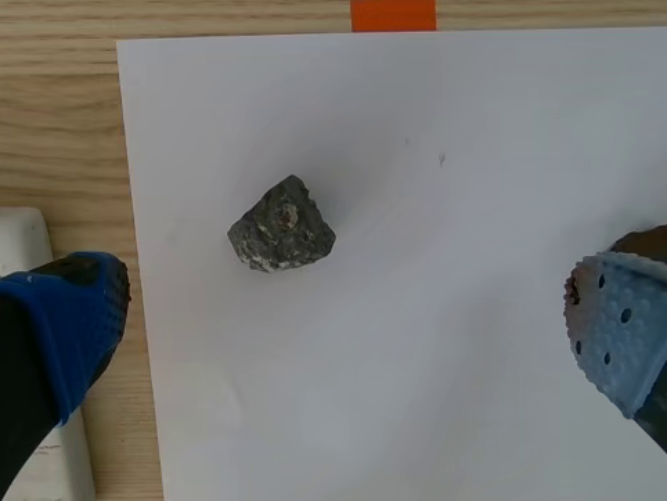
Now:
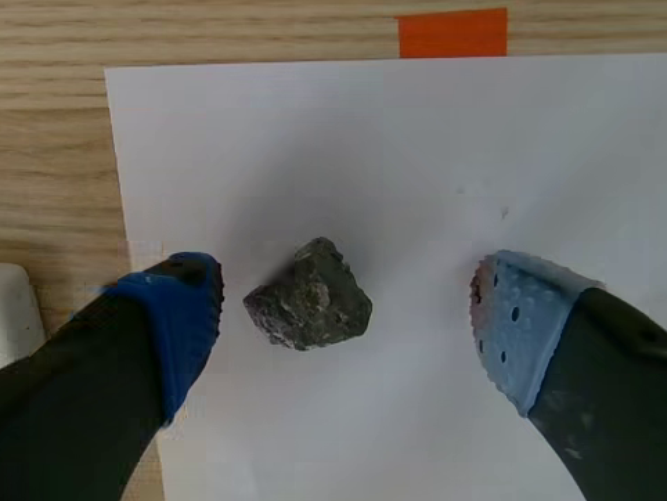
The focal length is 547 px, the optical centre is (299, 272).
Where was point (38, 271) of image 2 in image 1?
[54, 215]
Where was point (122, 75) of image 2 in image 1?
[131, 46]
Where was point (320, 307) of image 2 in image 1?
[290, 224]
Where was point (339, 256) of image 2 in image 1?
[306, 191]
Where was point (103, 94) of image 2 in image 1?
[114, 62]
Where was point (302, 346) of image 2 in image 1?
[276, 263]
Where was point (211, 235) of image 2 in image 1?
[204, 181]
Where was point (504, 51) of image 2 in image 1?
[434, 27]
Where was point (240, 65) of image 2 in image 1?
[226, 38]
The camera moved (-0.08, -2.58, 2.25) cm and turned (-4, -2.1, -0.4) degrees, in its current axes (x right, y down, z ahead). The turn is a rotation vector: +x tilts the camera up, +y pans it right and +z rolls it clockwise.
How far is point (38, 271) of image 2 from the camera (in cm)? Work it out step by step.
Same point in image 1: (54, 215)
Lens distortion: small
Corrected for the turn = (54, 215) rotated by (4, 2.1, 0.4) degrees = (76, 176)
Disparity in y = 176 − 271 = -95 px
Pixels from centre = 176 − 272 = -96 px
Depth = (focal length × move down − pixels from centre × move ahead) / disparity = (547 × (-2.58) − (-96) × 2.25) / (-95) = (-1411.26 − (-216)) / (-95) = -1195.26 / (-95) = 12.6 cm
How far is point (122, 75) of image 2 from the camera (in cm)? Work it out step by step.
Same point in image 1: (131, 46)
Lens distortion: small
Corrected for the turn = (131, 46) rotated by (4, 2.1, 0.4) degrees = (149, 1)
Disparity in y = 1 − 75 = -74 px
Pixels from centre = 1 − 272 = -271 px
Depth = (focal length × move down − pixels from centre × move ahead) / disparity = (547 × (-2.58) − (-271) × 2.25) / (-74) = (-1411.26 − (-609.75)) / (-74) = -801.51 / (-74) = 10.8 cm
